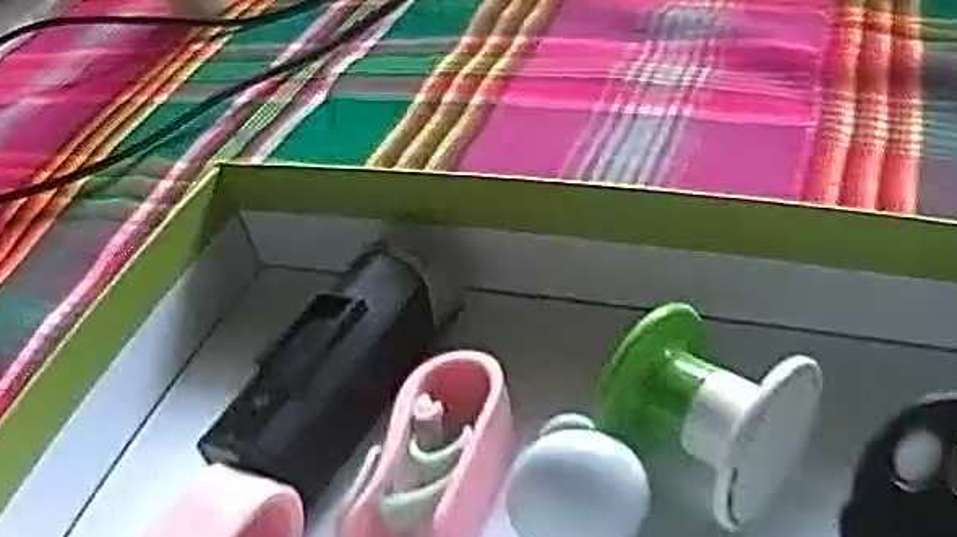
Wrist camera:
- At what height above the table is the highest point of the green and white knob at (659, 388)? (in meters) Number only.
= 0.035
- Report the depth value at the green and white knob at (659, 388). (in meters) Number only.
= 0.180
